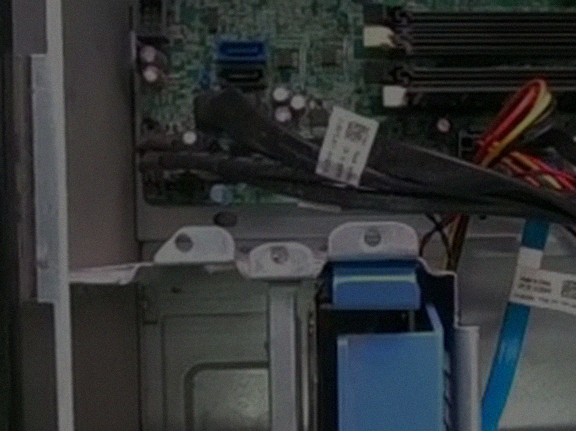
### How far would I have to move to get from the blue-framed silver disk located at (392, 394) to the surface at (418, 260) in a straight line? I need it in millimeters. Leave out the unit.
27

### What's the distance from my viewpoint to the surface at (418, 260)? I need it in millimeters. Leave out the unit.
161

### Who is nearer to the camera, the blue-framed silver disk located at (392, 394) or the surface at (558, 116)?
blue-framed silver disk located at (392, 394)

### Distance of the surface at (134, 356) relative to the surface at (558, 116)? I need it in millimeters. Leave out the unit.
177

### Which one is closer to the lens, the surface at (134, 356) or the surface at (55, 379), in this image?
surface at (55, 379)

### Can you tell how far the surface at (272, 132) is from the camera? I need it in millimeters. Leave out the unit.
242

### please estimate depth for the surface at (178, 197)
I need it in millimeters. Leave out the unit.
304

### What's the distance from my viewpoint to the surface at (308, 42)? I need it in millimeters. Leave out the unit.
304

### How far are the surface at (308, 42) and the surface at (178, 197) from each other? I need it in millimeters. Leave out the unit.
73

